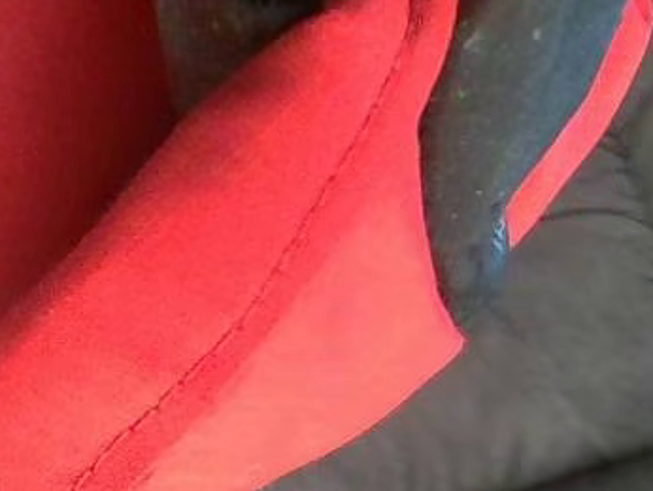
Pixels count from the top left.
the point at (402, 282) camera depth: 0.071 m.
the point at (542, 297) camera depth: 0.554 m.
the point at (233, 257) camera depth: 0.059 m.
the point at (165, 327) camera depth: 0.059 m.
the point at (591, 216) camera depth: 0.573 m.
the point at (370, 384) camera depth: 0.080 m.
